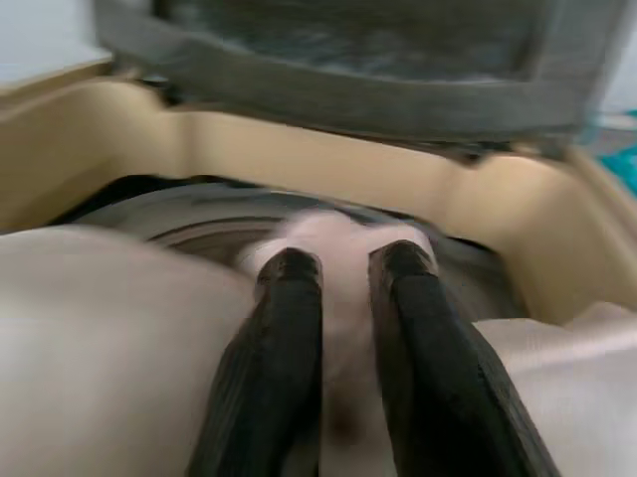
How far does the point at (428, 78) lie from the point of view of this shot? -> Approximately 31.6cm
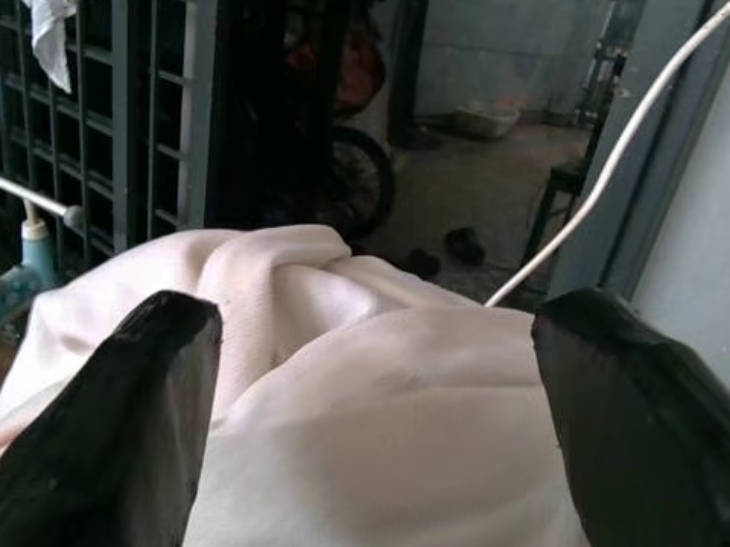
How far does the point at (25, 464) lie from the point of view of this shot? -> Approximately 6.0cm
